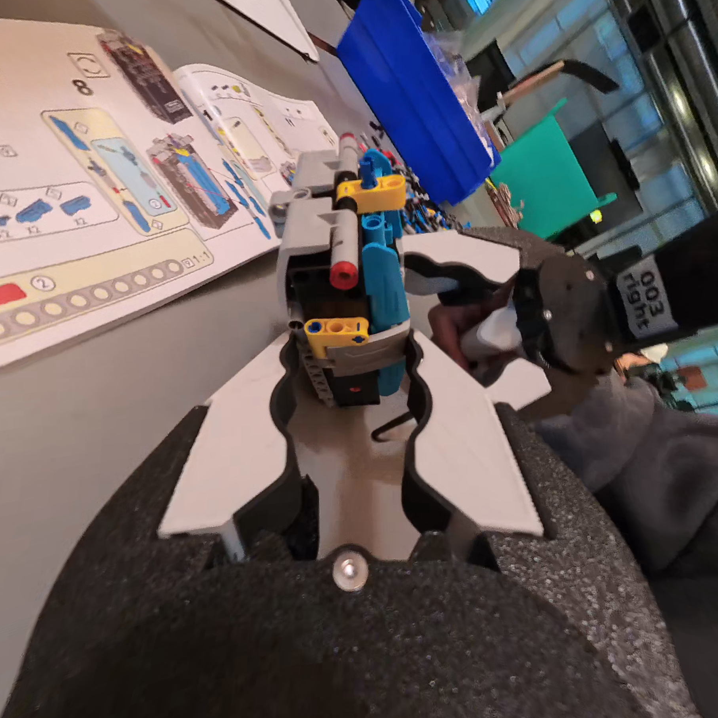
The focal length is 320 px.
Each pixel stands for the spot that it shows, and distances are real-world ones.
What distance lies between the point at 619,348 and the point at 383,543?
7.09 inches

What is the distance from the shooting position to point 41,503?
0.093m

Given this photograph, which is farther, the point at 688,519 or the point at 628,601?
the point at 688,519

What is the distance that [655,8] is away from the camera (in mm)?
4039

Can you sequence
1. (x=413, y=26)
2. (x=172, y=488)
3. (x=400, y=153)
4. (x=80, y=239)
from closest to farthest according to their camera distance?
(x=172, y=488) < (x=80, y=239) < (x=413, y=26) < (x=400, y=153)

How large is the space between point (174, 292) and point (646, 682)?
0.572 ft

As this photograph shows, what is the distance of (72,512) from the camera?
9.7 cm

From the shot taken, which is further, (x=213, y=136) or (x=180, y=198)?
(x=213, y=136)

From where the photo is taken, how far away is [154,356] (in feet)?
0.435

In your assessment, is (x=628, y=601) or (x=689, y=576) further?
(x=689, y=576)

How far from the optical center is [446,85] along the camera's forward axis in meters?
0.435

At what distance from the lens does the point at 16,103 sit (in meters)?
0.126

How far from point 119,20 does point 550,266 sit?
0.296 meters

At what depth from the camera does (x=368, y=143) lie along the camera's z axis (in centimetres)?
42.7

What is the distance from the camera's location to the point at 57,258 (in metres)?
0.118

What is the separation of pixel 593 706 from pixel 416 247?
6.64 inches

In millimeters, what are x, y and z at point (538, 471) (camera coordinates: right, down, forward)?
(41, 26, 73)

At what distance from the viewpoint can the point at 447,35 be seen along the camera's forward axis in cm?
51.1

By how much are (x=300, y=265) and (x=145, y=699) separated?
0.095 meters

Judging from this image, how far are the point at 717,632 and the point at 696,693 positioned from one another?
0.157ft

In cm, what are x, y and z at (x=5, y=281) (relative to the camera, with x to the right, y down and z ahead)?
(-11.8, -2.6, 10.6)

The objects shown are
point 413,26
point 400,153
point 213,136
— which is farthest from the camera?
point 400,153

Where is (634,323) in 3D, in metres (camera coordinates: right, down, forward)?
(0.155, -0.020, 0.183)
